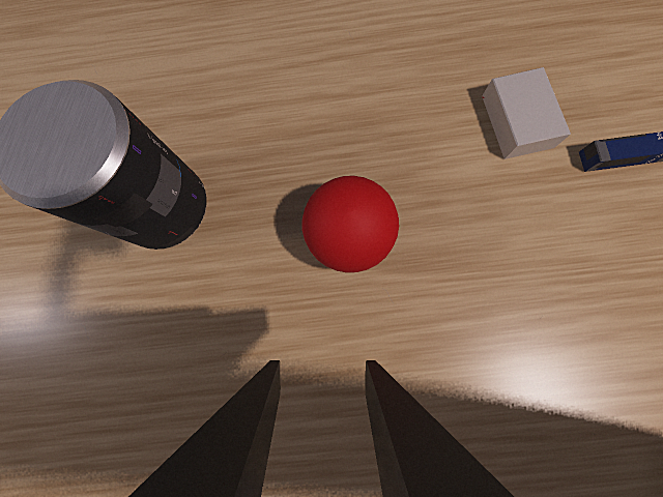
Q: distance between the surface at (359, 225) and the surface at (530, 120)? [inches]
7
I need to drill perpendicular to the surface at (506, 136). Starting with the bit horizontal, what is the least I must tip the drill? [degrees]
0
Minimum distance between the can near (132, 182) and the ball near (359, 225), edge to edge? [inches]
3
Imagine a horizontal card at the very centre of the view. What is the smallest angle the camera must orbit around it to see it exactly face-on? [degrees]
12
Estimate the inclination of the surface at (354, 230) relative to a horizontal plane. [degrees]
23
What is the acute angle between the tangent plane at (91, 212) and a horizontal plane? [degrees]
90
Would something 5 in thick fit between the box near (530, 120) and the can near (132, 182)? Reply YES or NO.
YES
